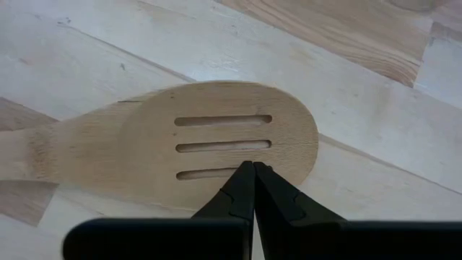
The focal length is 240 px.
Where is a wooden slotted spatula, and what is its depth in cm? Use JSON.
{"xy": [154, 149], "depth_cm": 10.4}
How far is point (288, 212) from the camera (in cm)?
6.2
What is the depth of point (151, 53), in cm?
11.5
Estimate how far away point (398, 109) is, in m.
0.124
